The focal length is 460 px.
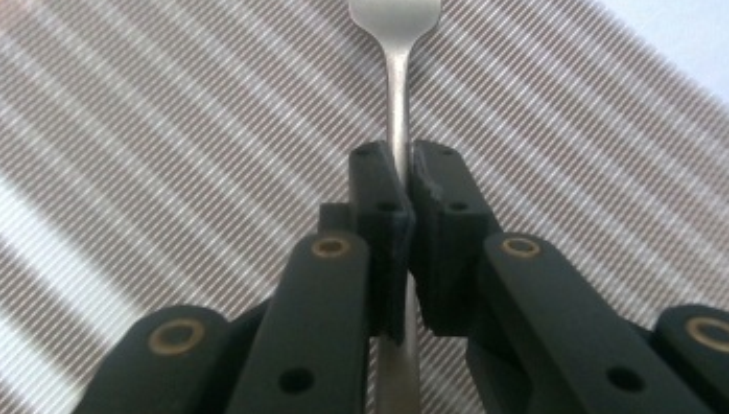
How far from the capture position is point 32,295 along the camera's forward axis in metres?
0.13

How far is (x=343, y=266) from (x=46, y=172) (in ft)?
0.37

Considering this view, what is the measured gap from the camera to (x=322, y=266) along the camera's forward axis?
0.07 metres

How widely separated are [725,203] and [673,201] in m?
0.02

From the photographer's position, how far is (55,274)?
12.9cm

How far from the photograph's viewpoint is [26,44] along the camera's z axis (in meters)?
0.14

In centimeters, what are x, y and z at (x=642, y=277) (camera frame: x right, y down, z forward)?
(8.4, 2.1, 13.5)

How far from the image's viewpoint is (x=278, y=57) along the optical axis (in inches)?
5.83

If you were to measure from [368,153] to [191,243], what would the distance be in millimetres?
62

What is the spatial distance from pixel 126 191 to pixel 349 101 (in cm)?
7.3

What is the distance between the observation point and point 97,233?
0.13 metres

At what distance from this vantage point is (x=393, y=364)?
9.7 centimetres

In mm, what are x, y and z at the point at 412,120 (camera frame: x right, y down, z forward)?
(15, -27, 143)

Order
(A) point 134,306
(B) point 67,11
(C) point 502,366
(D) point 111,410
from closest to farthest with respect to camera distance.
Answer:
(D) point 111,410
(C) point 502,366
(A) point 134,306
(B) point 67,11

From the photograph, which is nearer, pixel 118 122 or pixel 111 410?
pixel 111 410

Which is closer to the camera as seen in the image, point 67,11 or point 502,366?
point 502,366

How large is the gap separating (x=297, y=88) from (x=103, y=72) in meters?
0.06

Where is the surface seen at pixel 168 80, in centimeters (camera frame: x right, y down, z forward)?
(-6.2, -4.0, 14.5)

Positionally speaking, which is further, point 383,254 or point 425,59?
point 425,59

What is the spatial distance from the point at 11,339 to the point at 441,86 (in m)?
0.14

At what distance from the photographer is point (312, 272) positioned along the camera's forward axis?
0.241 ft

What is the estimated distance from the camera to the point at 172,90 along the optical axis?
5.67 inches

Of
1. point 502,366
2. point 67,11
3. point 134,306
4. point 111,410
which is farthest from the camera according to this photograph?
point 67,11
